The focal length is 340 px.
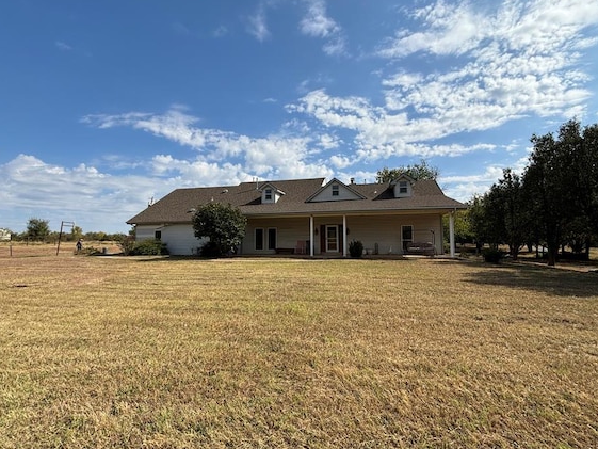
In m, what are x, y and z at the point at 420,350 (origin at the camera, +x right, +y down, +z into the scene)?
(1.59, 1.65, 4.42)

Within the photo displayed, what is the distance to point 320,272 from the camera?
12.5m

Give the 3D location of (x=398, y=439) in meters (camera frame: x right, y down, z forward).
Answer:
(0.76, 1.65, 2.59)

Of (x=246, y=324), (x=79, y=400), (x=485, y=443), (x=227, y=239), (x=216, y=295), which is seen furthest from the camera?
(x=227, y=239)

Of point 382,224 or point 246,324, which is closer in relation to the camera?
point 246,324

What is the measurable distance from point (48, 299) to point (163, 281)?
3.18 meters

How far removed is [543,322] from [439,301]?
1.99m

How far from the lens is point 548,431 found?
8.72 ft

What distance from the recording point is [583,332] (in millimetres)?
5165

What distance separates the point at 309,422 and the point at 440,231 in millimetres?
20592

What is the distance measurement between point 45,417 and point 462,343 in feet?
15.5

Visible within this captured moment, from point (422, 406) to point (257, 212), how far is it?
756 inches

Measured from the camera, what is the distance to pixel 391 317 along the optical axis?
608 cm

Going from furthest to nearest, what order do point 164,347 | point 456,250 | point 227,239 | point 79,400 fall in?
point 456,250, point 227,239, point 164,347, point 79,400

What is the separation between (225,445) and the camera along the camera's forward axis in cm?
256

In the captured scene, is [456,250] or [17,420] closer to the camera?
[17,420]

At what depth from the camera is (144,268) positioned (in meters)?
14.7

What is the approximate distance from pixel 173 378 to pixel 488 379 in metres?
3.34

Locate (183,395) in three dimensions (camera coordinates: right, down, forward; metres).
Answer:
(-1.11, 1.65, 3.31)

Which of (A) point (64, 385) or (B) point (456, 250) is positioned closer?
(A) point (64, 385)

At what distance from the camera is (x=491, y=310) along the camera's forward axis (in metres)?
6.51

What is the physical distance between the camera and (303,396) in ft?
10.7

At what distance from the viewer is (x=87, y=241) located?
174 ft
